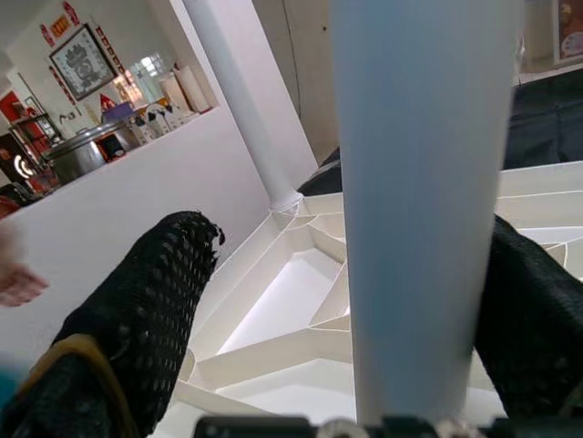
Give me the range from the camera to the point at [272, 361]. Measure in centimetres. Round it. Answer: roughly 26 centimeters
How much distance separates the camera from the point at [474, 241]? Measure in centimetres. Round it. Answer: roughly 6 centimeters
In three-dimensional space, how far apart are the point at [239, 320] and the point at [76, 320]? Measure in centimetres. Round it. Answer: roughly 29 centimeters
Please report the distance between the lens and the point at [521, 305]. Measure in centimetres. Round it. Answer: roughly 6 centimeters
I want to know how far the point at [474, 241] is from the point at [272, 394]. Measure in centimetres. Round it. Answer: roughly 21 centimeters
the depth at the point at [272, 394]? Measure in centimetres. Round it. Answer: roughly 24 centimeters
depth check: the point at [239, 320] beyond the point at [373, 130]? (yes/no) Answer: yes
